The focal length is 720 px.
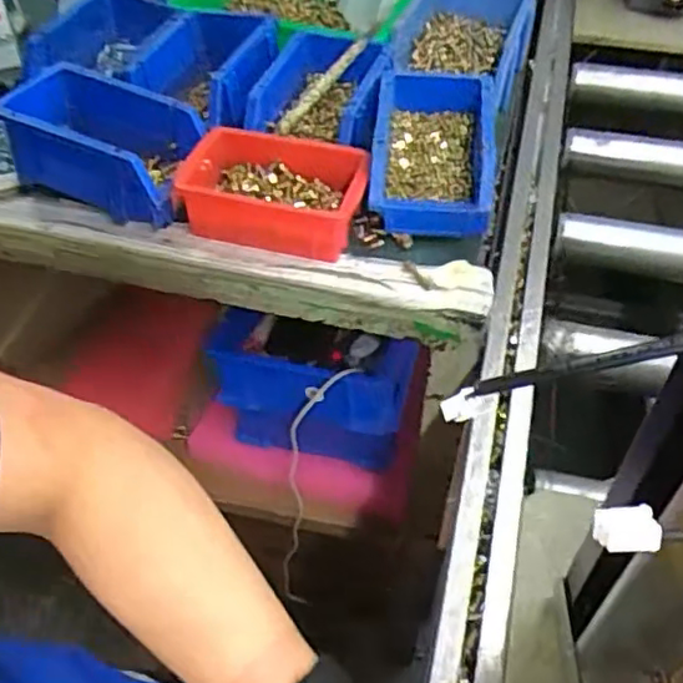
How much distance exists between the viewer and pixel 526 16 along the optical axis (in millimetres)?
726

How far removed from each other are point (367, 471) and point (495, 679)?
0.428 meters

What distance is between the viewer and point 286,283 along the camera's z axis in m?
0.574

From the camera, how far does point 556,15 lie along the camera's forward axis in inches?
35.15

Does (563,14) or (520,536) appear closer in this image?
(520,536)

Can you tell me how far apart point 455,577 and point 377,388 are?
282 mm

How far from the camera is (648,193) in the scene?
807 millimetres

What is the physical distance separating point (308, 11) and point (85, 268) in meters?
0.420

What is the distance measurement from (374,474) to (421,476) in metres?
0.088

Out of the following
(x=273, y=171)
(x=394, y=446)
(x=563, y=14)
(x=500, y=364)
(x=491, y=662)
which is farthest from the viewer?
(x=563, y=14)

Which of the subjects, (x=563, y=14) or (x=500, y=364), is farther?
(x=563, y=14)

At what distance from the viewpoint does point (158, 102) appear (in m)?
0.613

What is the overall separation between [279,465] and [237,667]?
0.512 m

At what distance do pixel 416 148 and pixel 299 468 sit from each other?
15.30 inches

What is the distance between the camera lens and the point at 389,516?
2.624 feet

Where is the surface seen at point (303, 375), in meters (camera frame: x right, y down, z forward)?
(-0.039, 0.035, 0.731)

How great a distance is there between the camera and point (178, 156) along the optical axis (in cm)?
64.3

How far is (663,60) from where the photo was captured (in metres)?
0.881

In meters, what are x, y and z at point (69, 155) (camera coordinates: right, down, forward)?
(-0.221, -0.151, 0.585)

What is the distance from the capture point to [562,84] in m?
0.814

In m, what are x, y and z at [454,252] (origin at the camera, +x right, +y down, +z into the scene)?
(0.092, -0.073, 0.587)

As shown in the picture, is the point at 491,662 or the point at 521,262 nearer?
the point at 491,662

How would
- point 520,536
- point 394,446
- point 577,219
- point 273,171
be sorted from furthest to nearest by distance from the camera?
point 394,446
point 577,219
point 273,171
point 520,536
